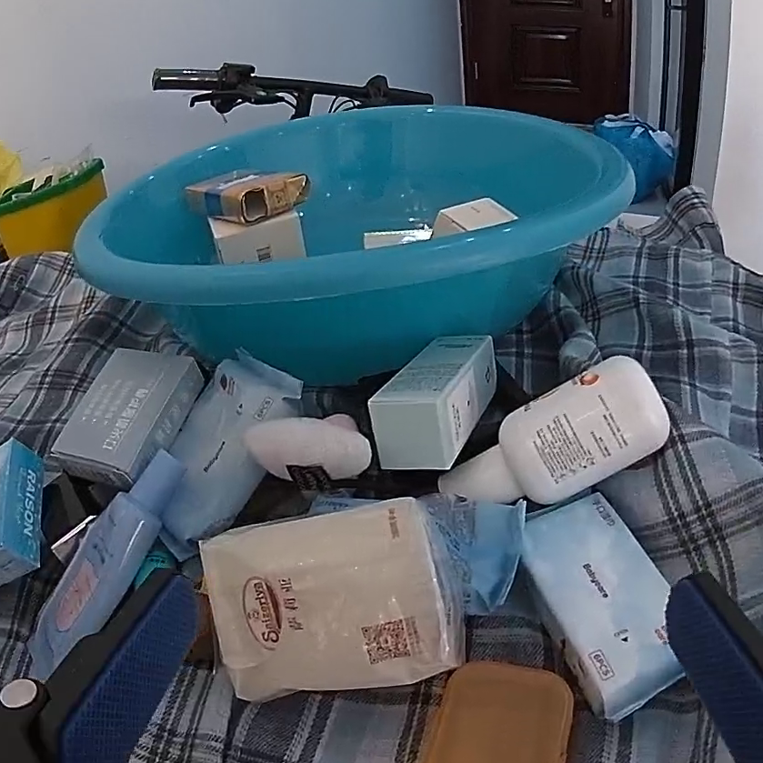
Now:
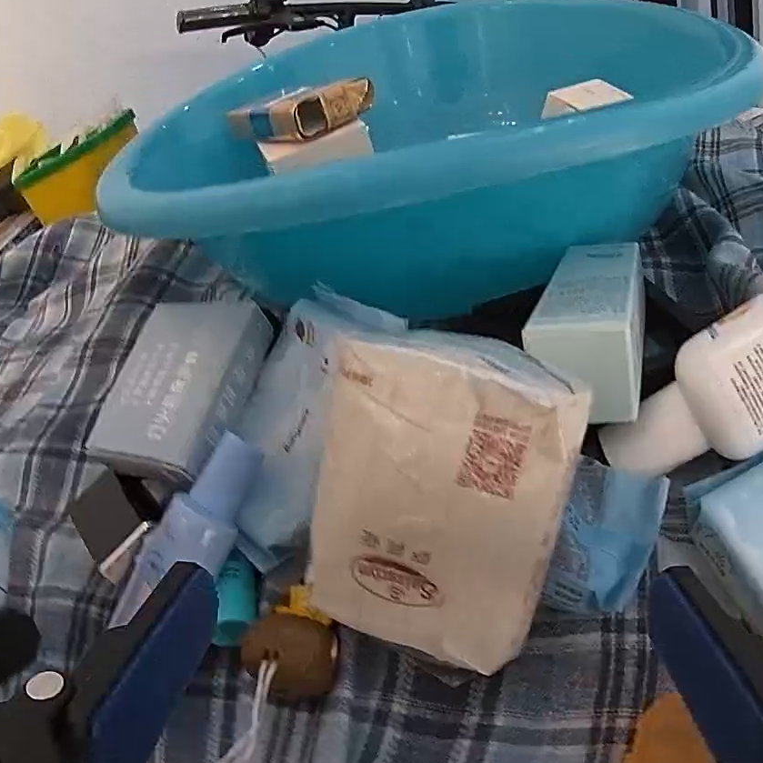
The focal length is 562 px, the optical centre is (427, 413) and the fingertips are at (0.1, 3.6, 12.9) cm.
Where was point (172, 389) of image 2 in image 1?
[124, 415]
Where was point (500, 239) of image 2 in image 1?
[387, 328]
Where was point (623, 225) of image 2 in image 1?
[486, 321]
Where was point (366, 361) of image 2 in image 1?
[269, 412]
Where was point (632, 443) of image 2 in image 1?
[459, 487]
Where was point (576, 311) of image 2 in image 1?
[410, 389]
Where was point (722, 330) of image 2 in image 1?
[534, 406]
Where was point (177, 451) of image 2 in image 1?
[125, 460]
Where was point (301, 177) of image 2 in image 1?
[235, 271]
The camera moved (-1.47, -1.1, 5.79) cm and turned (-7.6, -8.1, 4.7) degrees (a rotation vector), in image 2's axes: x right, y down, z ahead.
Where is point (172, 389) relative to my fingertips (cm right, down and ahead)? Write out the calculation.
Same point in image 1: (124, 415)
Lens distortion: too large to triangulate
Depth by eye ≈ 16.5 cm
Right of the camera ≈ -8.1 cm
Down from the camera ≈ -0.7 cm
From the fingertips = (right, down, depth) - fingertips = (-8.1, -0.7, 16.5) - (0.1, 3.6, 12.9) = (-8.2, -4.3, 3.6) cm
Between the fingers? no
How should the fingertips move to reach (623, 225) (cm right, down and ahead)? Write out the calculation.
Same point in image 1: (486, 321)
Lens distortion: too large to triangulate
Depth by eye ≈ 19.9 cm
Right of the camera ≈ 7.6 cm
Down from the camera ≈ -7.3 cm
From the fingertips = (right, down, depth) - fingertips = (7.6, -7.3, 19.9) - (0.1, 3.6, 12.9) = (7.5, -10.9, 7.0) cm
Between the fingers? no
